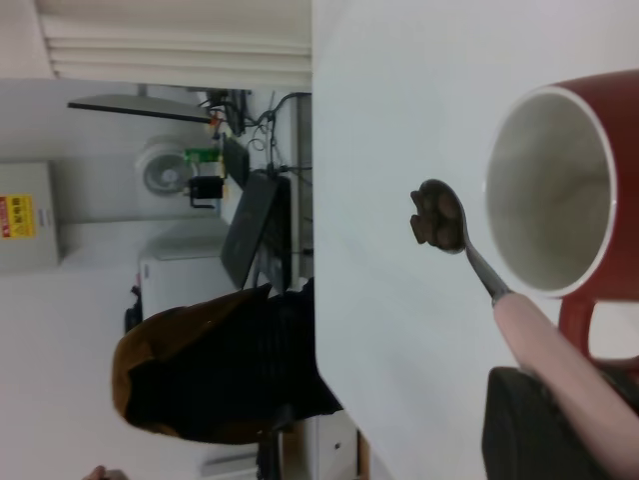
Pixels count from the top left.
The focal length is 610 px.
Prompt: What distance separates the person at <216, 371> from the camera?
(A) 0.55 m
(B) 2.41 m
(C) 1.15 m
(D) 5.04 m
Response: B

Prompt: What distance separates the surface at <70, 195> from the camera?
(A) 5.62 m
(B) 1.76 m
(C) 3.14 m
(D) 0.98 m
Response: C

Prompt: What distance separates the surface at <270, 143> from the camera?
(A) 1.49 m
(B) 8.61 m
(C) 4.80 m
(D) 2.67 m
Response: A

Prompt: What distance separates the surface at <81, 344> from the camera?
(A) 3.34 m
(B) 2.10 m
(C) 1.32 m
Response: A

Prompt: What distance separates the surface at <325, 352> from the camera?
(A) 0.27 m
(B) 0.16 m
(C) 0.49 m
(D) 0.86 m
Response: D

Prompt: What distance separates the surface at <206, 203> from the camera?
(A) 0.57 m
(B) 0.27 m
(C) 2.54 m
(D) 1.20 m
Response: C

